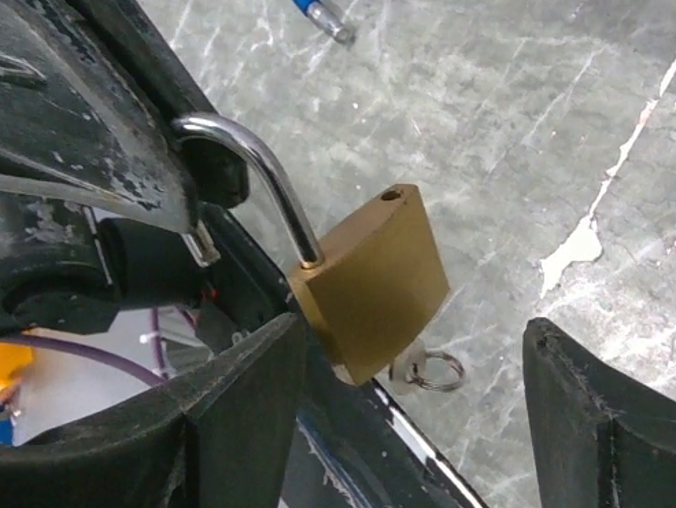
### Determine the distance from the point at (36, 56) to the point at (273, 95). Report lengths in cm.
I get 28 cm.

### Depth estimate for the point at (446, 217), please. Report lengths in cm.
The depth is 28 cm.

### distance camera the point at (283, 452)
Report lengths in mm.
131 mm from the camera.

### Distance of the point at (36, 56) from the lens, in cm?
It's about 11 cm away.

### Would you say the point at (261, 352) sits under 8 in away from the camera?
Yes.

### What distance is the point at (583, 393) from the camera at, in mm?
About 86 mm.

